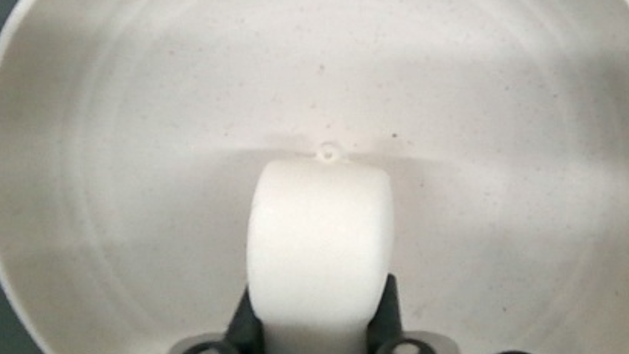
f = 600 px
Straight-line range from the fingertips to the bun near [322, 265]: 4 cm.
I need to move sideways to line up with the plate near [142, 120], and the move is 6 cm left.
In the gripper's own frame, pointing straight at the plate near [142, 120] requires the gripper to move up.
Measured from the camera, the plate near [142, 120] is 18 cm away.
